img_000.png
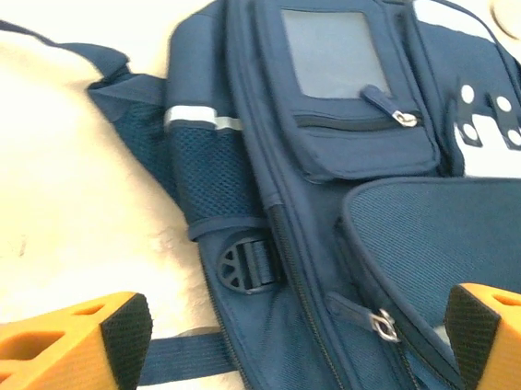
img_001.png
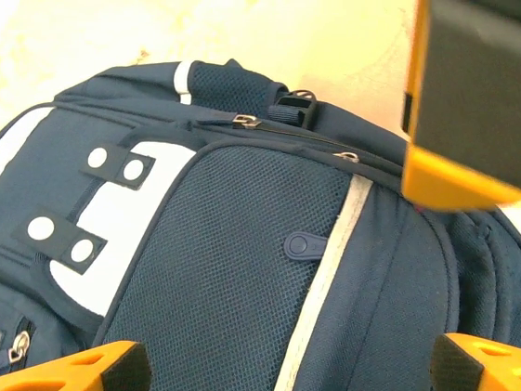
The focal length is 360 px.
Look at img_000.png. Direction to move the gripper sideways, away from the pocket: left.
